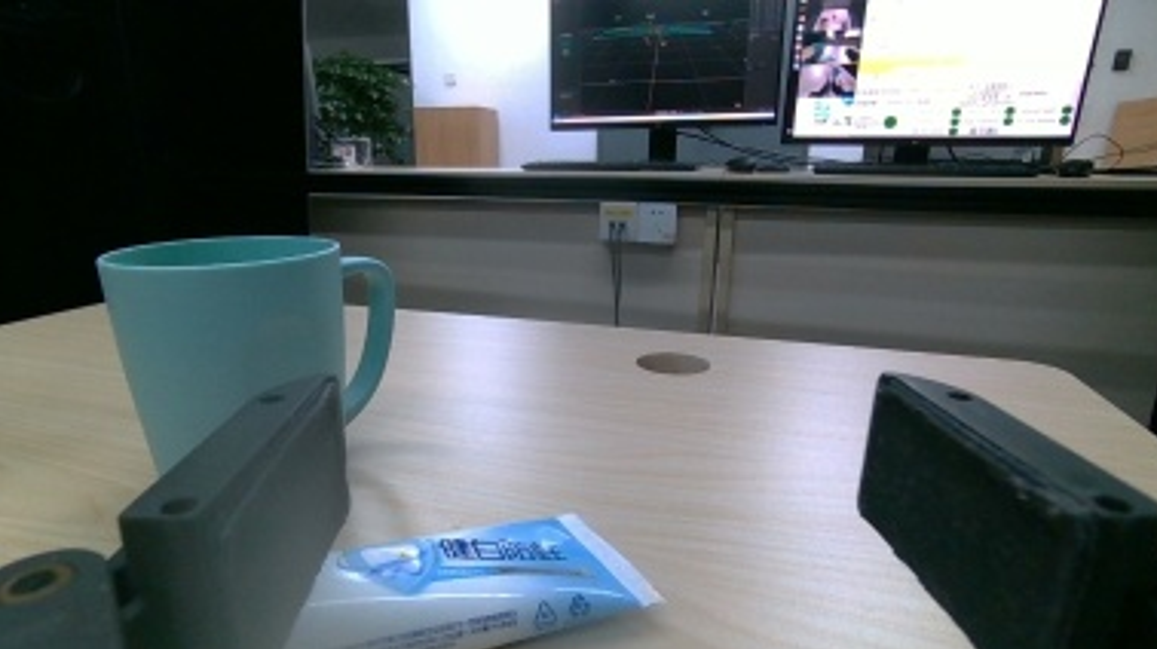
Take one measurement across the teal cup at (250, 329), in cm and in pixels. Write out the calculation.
True size: about 11.5 cm
Endpoints: (122, 366), (393, 289)
Size in pixels = sqrt((393 - 122)^2 + (366 - 289)^2) = 282 px
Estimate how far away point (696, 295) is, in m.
1.499
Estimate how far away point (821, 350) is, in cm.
48.3
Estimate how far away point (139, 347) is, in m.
0.231
